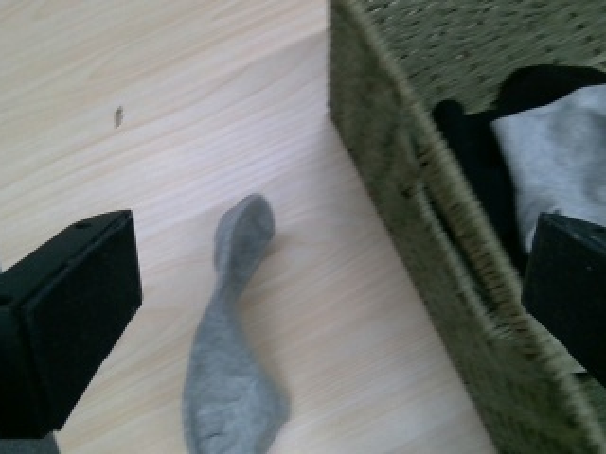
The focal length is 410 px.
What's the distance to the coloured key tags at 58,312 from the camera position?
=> not in the image
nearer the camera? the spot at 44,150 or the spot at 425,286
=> the spot at 425,286
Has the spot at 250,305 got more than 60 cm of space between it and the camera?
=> no
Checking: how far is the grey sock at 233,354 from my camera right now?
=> 24.8 cm
